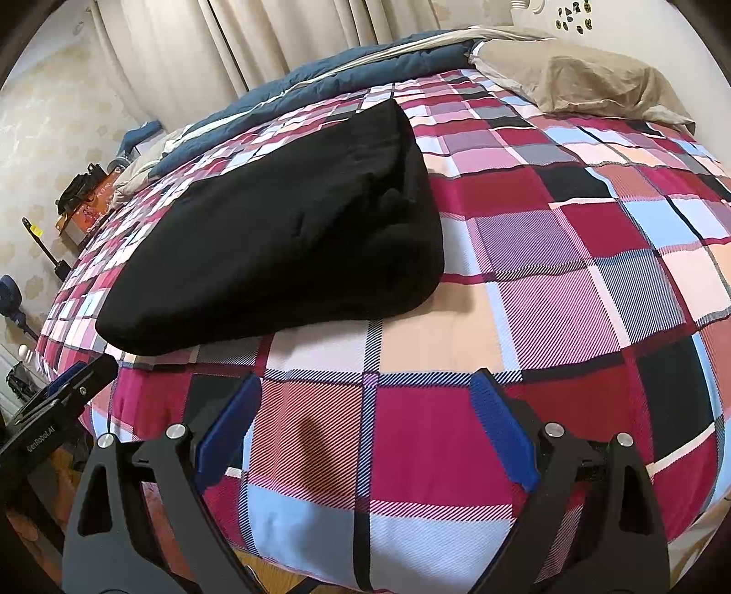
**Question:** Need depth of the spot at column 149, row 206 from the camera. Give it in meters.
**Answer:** approx. 0.585 meters

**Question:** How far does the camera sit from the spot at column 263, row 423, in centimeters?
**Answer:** approx. 13.4 centimeters

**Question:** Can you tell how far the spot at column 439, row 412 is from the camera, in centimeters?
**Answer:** approx. 11.5 centimeters

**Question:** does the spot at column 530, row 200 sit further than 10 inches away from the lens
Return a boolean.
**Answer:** false

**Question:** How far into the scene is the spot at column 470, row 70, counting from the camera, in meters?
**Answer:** approx. 0.581 meters

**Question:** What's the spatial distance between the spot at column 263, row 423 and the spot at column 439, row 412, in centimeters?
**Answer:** approx. 9.2 centimeters

